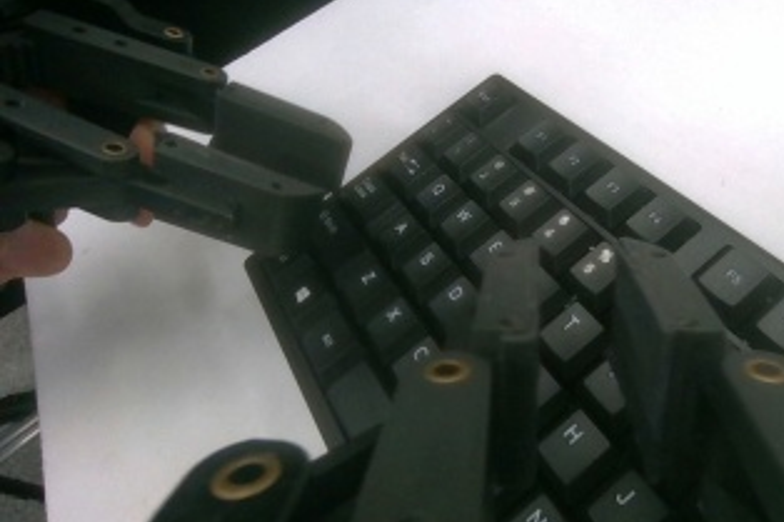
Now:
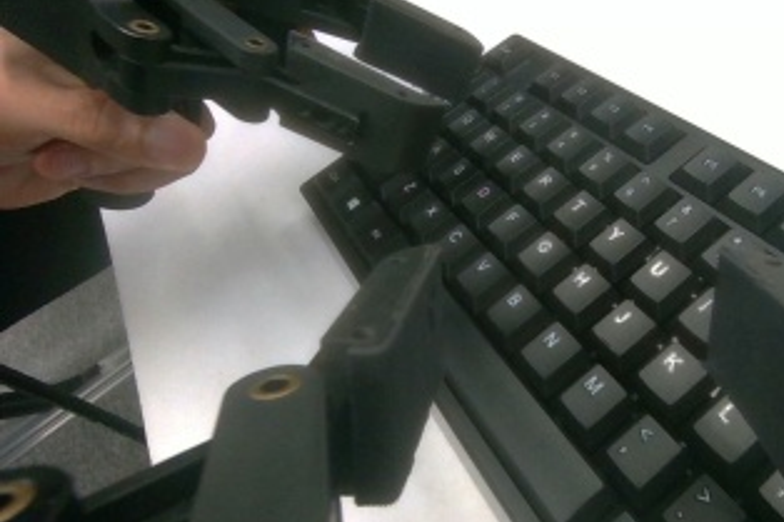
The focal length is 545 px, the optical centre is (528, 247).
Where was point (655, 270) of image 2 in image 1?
hidden
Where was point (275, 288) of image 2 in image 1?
[207, 370]
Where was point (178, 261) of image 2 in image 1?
[102, 323]
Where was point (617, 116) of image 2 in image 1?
[612, 189]
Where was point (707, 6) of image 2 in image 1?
[720, 36]
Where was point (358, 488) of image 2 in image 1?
on the gripper
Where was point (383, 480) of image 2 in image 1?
on the gripper
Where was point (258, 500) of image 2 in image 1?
on the gripper
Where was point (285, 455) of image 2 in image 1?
on the gripper
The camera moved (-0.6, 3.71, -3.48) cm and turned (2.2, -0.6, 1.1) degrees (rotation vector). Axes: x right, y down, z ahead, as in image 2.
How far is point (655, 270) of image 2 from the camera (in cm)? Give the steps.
In image 1: hidden, so can't triangulate
Estimated depth ≈ 16.0 cm
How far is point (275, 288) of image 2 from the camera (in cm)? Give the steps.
In image 1: (207, 370)
Lens distortion: small
Without the rotation = (207, 370) rotated by (-2.2, 0.6, -1.1) degrees = (214, 398)
Shift in y = 398 - 288 = 110 px
Pixels from centre = 398 - 247 = 151 px
Depth = (focal length × move down - pixels from centre × move ahead) / shift = (545 × 3.71 - 151 × (-3.48)) / 110 = (2021.95 - (-525.48)) / 110 = 2547.43 / 110 = 23.2 cm
